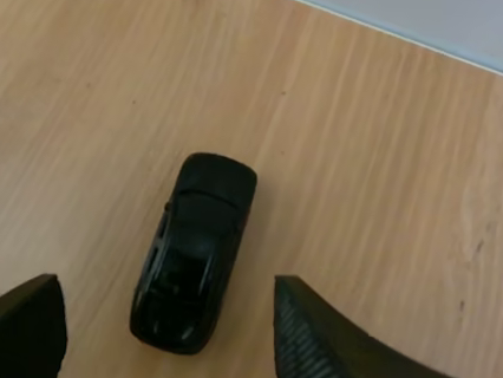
- For my lab report, what is the width of the small glossy black toy car? Roughly is fine. Reply in plain English.
- Something like 3 cm.
- Could you tell me how long the small glossy black toy car is in the real world? Roughly is fine. Reply in plain English.
- Estimated 7 cm.
- From where this photo was taken, how far away is the small glossy black toy car? Roughly is fine. Reply in plain English.
- About 14 cm from the camera.
